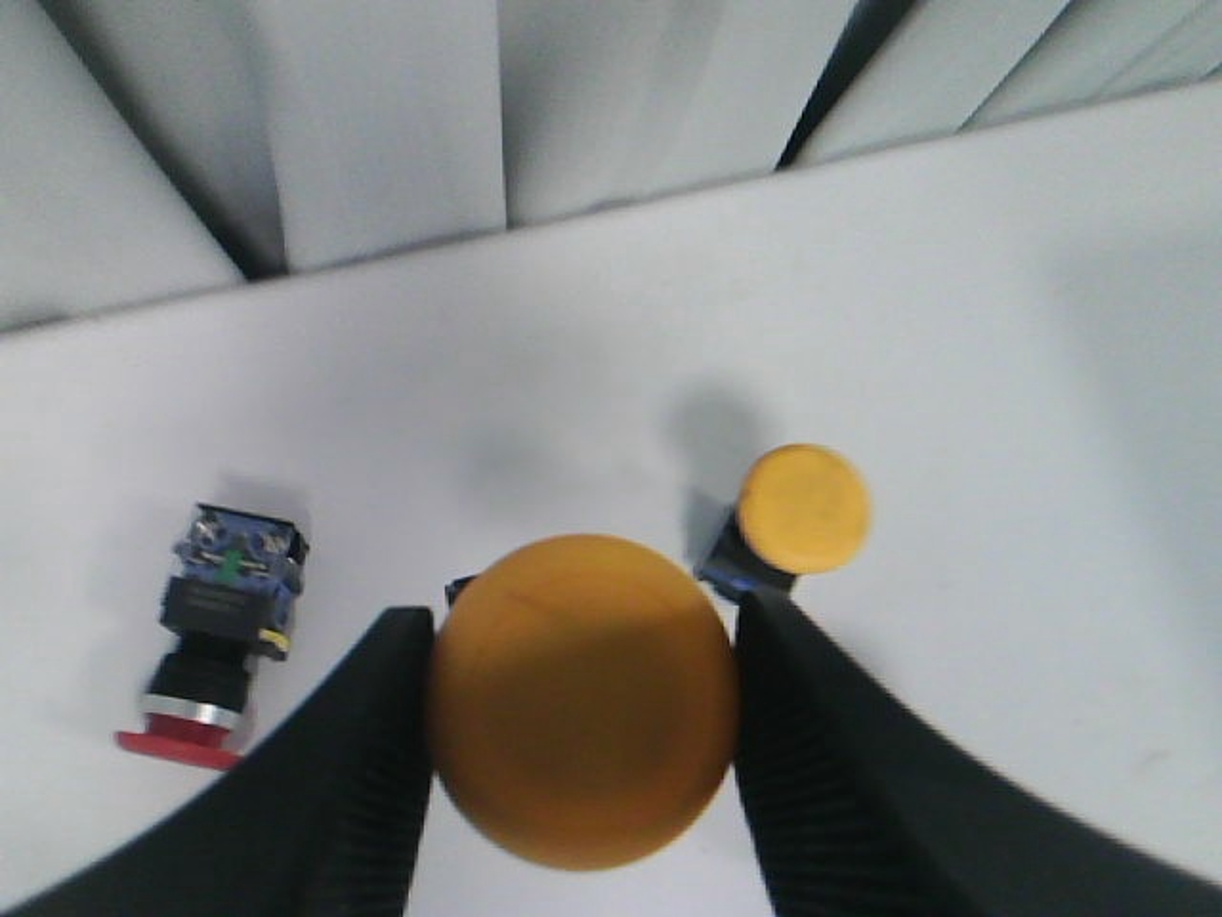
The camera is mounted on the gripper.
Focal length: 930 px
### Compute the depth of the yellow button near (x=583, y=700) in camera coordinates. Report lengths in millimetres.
104mm.

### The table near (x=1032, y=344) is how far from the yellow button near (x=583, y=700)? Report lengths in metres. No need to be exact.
0.34m.

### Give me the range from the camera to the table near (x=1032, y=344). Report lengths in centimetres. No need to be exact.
39cm.

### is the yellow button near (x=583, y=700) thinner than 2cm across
No.

